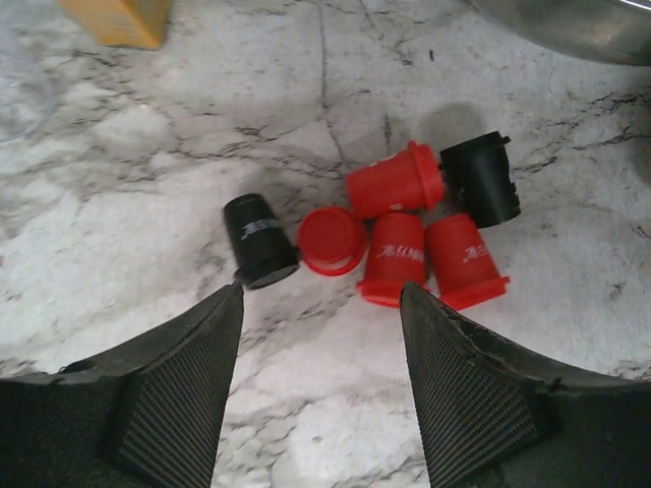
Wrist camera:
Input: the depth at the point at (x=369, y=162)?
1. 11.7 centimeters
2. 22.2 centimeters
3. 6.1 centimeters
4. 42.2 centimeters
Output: 2.
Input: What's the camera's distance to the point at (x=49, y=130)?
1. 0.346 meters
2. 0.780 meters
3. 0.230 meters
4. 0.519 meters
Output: 3.
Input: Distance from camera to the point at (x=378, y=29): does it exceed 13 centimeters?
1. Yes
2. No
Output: 1.
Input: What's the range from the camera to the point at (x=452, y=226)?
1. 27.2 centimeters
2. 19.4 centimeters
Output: 2.
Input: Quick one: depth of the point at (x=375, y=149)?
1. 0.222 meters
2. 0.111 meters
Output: 1.
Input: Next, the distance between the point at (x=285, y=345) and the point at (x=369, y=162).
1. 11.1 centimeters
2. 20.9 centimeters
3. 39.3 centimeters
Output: 1.
